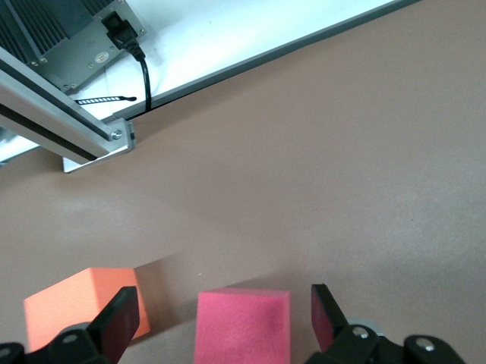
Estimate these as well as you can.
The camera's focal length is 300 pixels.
**Tell me: right or left, which direction moves the gripper away from the pink block at (244, 324)?**
Left

**Should the gripper move to the right or to the left in order to pull away from the orange block at (71, 302)?**
Right

